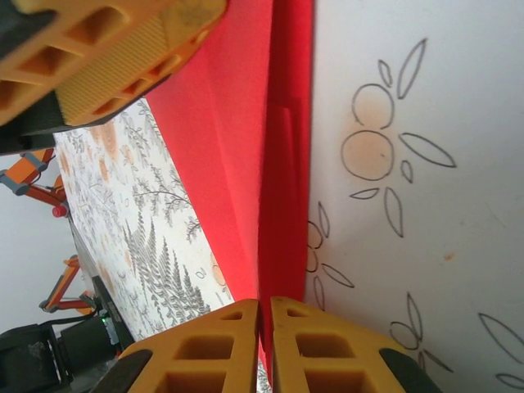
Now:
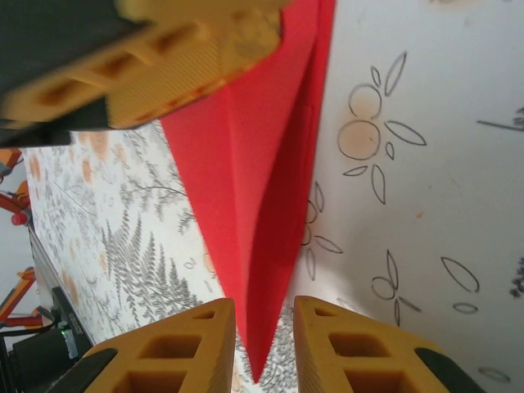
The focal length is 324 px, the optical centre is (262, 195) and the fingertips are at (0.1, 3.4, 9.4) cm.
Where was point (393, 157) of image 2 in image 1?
[411, 180]
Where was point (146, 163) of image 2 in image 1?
[150, 166]
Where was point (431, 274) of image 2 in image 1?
[466, 331]
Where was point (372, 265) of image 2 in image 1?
[389, 307]
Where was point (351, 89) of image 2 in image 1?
[355, 90]
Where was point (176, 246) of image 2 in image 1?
[186, 254]
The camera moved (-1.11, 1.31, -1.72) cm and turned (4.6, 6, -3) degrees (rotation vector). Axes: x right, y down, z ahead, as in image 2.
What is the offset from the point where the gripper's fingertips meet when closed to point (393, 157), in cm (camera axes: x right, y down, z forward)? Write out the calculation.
Same point in image 1: (411, 180)
Lens distortion: small
With the camera's turn undone = (411, 180) rotated by (-4.6, -6, 3) degrees = (372, 213)
Disparity in y = 213 − 157 = 56 px
Pixels from centre = 213 − 195 = 18 px
Depth = (focal length × move down − pixels from centre × move ahead) / disparity = (324 × 1.31 − 18 × (-1.72)) / 56 = (424.44 − (-30.96)) / 56 = 455.4 / 56 = 8.1 cm
Right of the camera = (x − centre x) × depth / focal length = (393 − 262) × 8.1 / 324 = 3.3 cm
Down from the camera = (y − centre y) × depth / focal length = (157 − 195) × 8.1 / 324 = -1.0 cm
Offset = (right, down, depth) − fingertips = (3.3, -1.0, 8.1) − (0.1, 3.4, 9.4) = (3.2, -4.4, -1.3) cm
Between the fingers? no
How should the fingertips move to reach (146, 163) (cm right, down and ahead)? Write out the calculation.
Same point in image 1: (150, 166)
Lens distortion: small
With the camera's turn undone = (150, 166) rotated by (-4.6, -6, 3) degrees = (112, 184)
Disparity in x = 112 − 146 = -34 px
Pixels from centre = 112 − 262 = -150 px
Depth = (focal length × move right − pixels from centre × move ahead) / disparity = (324 × (-1.11) − (-150) × (-1.72)) / (-34) = (-359.64 − 258) / (-34) = -617.64 / (-34) = 18.2 cm
Right of the camera = (x − centre x) × depth / focal length = (146 − 262) × 18.2 / 324 = -6.5 cm
Down from the camera = (y − centre y) × depth / focal length = (163 − 195) × 18.2 / 324 = -1.8 cm
Offset = (right, down, depth) − fingertips = (-6.5, -1.8, 18.2) − (0.1, 3.4, 9.4) = (-6.6, -5.2, 8.8) cm
Between the fingers? no
